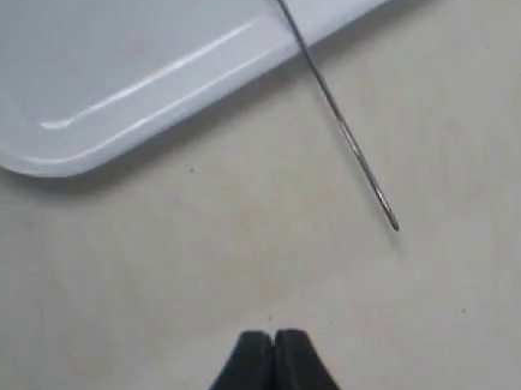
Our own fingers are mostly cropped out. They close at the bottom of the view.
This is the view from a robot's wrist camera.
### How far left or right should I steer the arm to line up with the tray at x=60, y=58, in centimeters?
Left by 7.2 centimeters.

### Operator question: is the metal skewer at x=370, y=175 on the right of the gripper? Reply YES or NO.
YES.

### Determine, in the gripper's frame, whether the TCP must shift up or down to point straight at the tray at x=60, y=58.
Up.

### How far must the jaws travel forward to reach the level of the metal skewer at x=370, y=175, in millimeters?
113 millimeters.

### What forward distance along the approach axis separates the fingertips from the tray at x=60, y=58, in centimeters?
10.9 centimeters.

